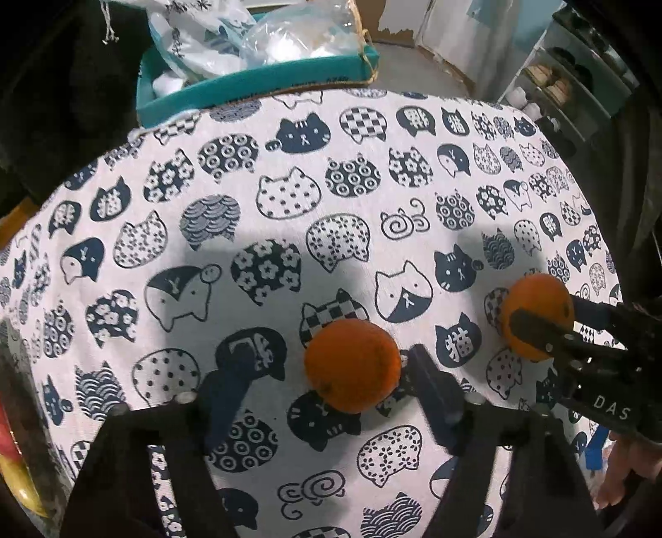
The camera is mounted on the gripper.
1. what is distance of the cat-print tablecloth @ column 290, row 186 to the camera
156 millimeters
2. How far does the spot at column 365, row 480 lie from the point of view of this shot?
112 millimeters
3. distance from camera to the spot at column 121, row 361?
102 millimeters
4. Depth reading at the spot at column 191, row 407?
67 millimeters
5. The spot at column 332, row 328 — depth?
111 millimeters
6. At what distance from the camera does the spot at column 232, row 274 appear?
137 millimeters
7. Give me the depth of the spot at column 142, row 320.
115 millimeters
8. What's the depth of the spot at column 306, row 67 in this frame?
243 millimeters
